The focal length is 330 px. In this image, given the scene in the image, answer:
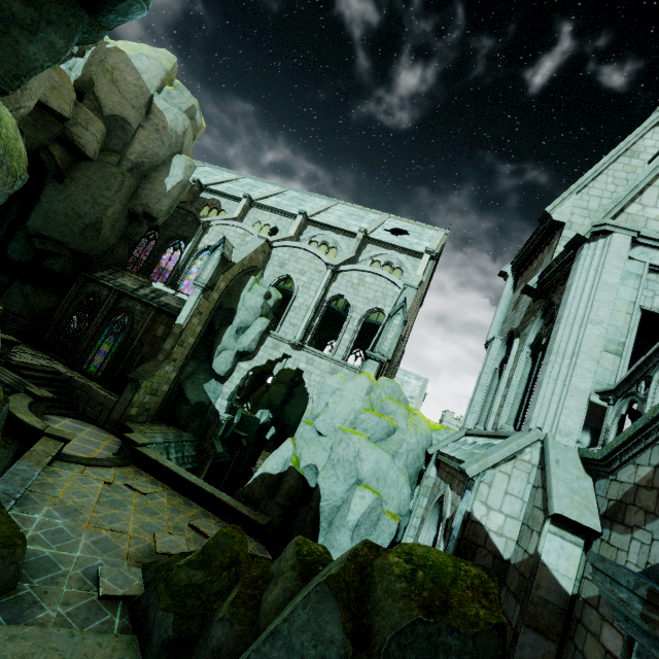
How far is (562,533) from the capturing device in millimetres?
5832

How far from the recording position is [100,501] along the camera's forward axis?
11.3 metres

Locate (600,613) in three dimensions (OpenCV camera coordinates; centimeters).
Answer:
(408, 426, 495)

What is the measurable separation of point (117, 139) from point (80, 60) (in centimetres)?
1211

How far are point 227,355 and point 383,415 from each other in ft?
41.0

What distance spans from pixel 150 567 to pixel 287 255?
20.7 meters

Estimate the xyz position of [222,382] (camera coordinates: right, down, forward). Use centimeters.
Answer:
(-753, 375, 2328)

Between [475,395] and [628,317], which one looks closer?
[628,317]

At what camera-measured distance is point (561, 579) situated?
5.66 meters

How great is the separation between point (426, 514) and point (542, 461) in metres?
6.79

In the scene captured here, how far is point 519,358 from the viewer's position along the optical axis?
1070 centimetres

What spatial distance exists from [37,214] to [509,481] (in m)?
28.2

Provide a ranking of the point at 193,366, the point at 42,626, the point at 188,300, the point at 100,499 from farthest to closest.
the point at 193,366
the point at 188,300
the point at 100,499
the point at 42,626

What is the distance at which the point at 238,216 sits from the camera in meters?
30.8

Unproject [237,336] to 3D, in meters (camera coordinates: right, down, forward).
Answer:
(-6.48, 0.47, 23.17)

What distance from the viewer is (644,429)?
5.30 metres

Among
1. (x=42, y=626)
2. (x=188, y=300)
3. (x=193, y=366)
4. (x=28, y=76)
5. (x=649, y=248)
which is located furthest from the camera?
(x=193, y=366)

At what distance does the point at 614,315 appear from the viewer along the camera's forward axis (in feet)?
24.7

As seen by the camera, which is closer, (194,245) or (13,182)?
(13,182)

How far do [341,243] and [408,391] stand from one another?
29.4 metres

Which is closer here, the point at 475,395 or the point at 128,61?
the point at 475,395

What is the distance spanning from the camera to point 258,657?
484cm

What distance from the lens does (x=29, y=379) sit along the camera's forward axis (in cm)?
1720
